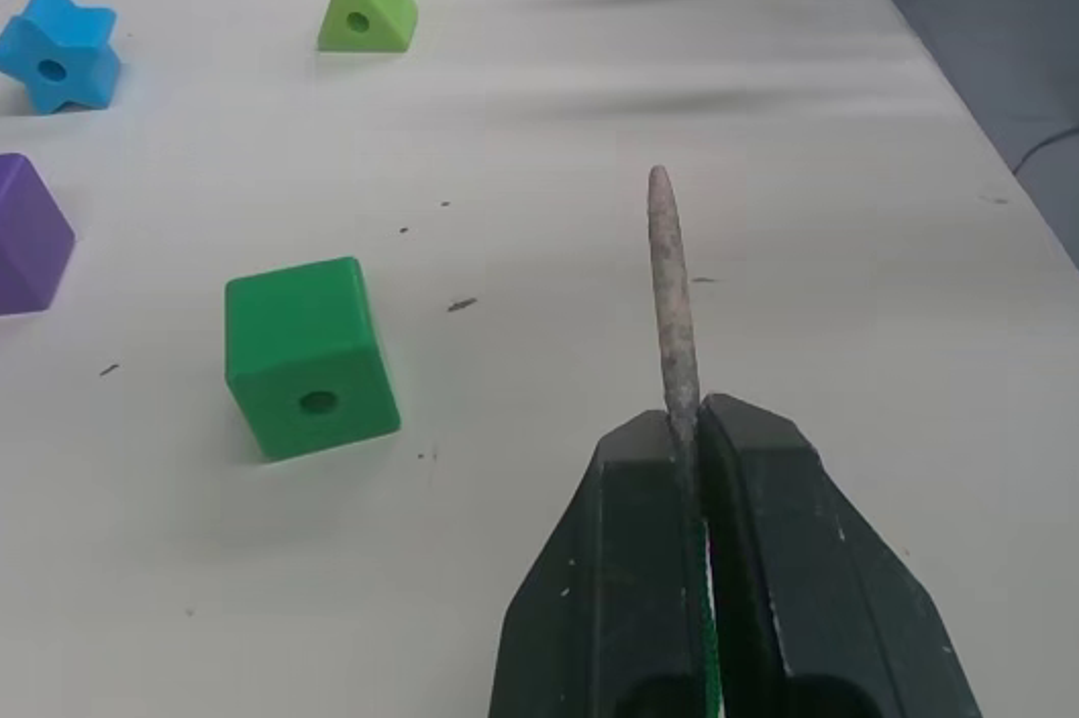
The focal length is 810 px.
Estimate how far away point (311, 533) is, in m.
0.159
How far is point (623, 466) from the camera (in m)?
0.079
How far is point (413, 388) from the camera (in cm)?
18.5
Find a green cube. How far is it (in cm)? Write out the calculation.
Location: (309, 355)
Opposite edges: (280, 269), (325, 449)
Apparent size = sqrt((325 - 280)^2 + (449 - 269)^2) = 186 px
True size: about 3.9 cm
Distance from the camera = focal length * true size / apparent size = 810 * 3.9 / 186 = 17.0 cm
